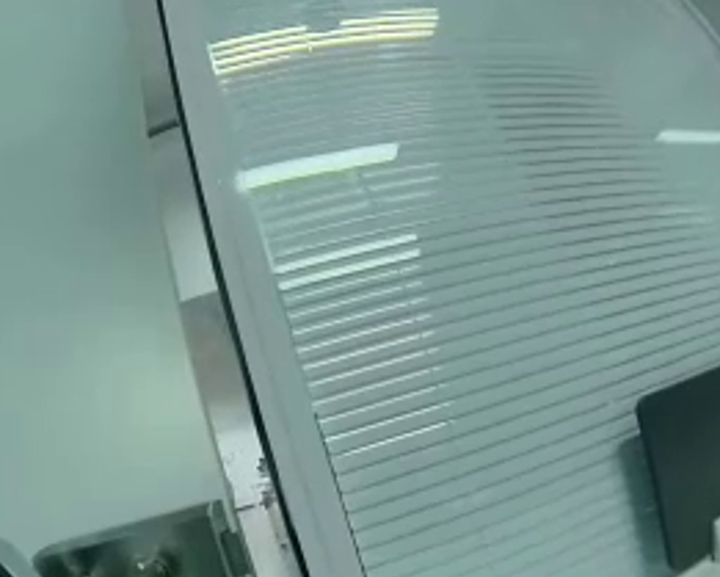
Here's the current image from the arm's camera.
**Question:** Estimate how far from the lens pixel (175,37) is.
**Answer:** 619 millimetres

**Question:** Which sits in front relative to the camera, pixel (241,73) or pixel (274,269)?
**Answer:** pixel (274,269)

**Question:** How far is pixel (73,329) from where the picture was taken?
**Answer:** 437 millimetres

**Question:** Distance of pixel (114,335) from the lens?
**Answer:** 440 millimetres

